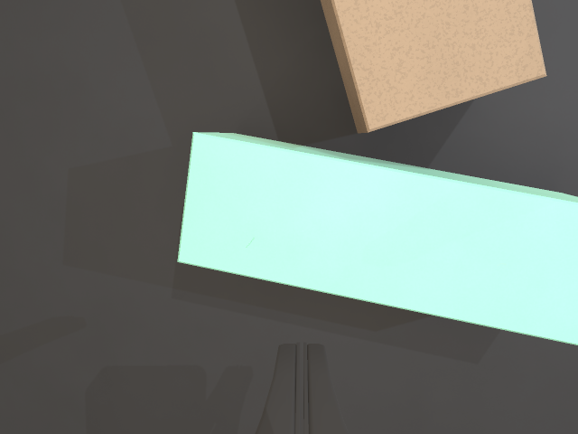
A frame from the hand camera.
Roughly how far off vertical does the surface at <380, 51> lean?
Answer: approx. 90 degrees
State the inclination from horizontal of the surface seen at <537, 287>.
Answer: approx. 0 degrees
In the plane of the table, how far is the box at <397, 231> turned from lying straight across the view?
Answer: approx. 10 degrees
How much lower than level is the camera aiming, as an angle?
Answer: approx. 77 degrees
